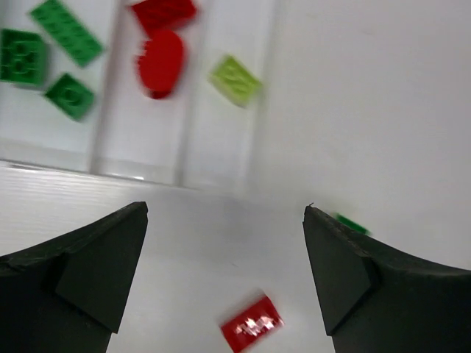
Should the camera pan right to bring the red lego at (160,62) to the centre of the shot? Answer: No
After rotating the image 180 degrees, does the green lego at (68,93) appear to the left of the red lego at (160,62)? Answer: No
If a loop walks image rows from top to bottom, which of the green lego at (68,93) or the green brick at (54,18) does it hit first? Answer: The green brick
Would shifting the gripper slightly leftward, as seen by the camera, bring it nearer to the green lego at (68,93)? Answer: Yes
